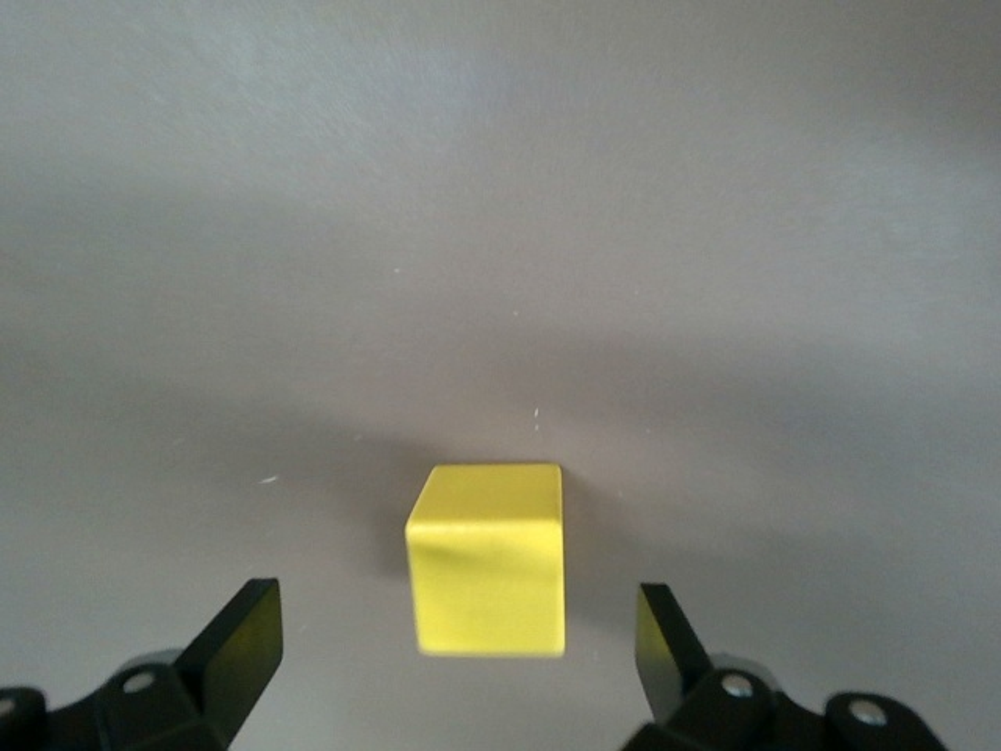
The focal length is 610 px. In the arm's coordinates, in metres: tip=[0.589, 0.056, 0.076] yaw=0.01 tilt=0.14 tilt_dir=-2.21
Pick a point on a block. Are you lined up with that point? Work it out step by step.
Block: pixel (485, 524)
Spot straight below the gripper: (476, 546)
Error right in the image ≈ 0.003 m
Error up in the image ≈ 0.007 m
Image right, in the arm's axes = (cos(yaw), sin(yaw)) = (cos(0.01), sin(0.01)) = (1.000, 0.010)
Image up, in the arm's axes = (-sin(yaw), cos(yaw)) = (-0.010, 1.000)
Move = error right × image right + error up × image up = 0.003 × (1.000, 0.010) + 0.007 × (-0.010, 1.000) = (0.003, 0.007) m
New position = tip + move = (0.589, 0.056) + (0.003, 0.007) = (0.592, 0.063) m
Distance to move = √(0.003² + 0.007²) = 0.008 m
Lined up (within 0.02 m)? 0.008 < 0.02, so yes
